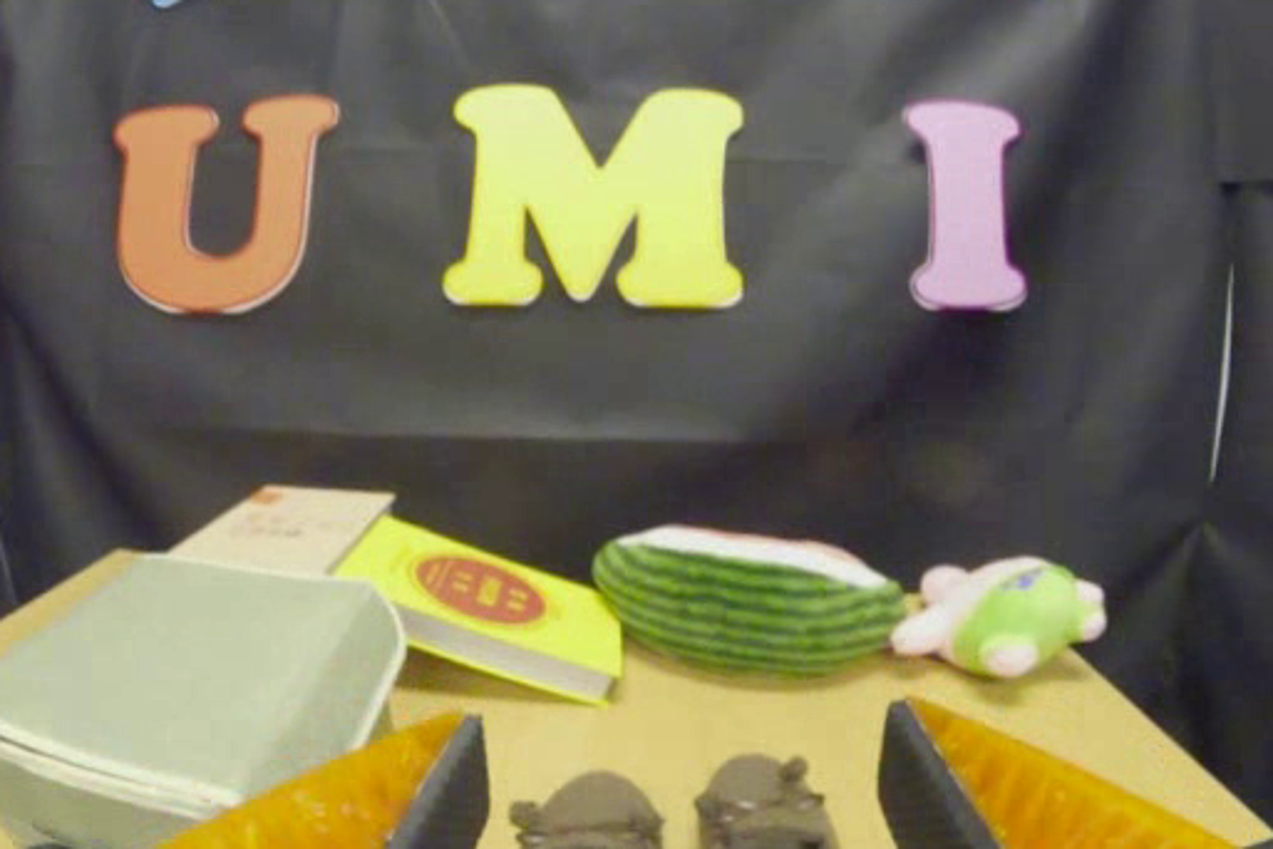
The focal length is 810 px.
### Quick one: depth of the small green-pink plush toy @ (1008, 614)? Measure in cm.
68.0 cm

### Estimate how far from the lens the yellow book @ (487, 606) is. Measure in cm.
71.8 cm

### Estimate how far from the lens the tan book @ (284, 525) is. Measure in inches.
30.3 in

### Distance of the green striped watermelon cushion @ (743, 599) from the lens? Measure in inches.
28.1 in

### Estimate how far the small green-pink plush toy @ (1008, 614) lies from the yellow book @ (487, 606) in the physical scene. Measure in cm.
47.9 cm

